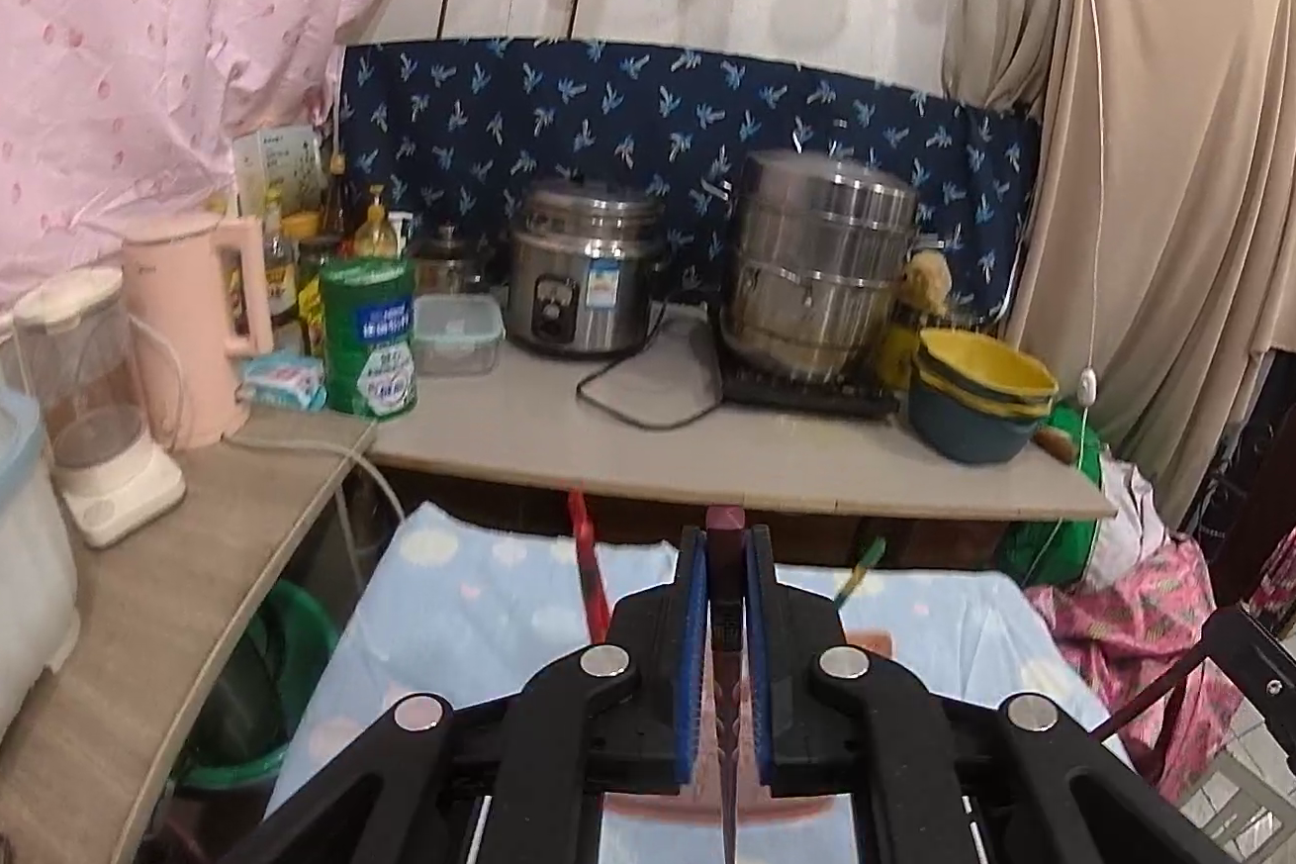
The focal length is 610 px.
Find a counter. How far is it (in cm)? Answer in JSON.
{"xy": [724, 455], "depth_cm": 77.4}
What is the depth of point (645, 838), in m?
0.321
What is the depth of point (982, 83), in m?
1.106
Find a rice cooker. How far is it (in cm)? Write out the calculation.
Pixel: (581, 277)
Edges: (576, 357), (590, 183)
Size in the image = sqrt((590 - 576)^2 + (357 - 183)^2) = 175 px
True size: about 26.9 cm
Depth = focal length * true size / size in the image = 610 * 26.9 / 175 = 93.8 cm
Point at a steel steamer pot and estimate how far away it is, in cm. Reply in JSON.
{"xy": [823, 267], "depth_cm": 82.7}
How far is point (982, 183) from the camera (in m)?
1.096
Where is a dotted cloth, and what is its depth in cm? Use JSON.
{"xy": [447, 633], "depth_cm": 44.0}
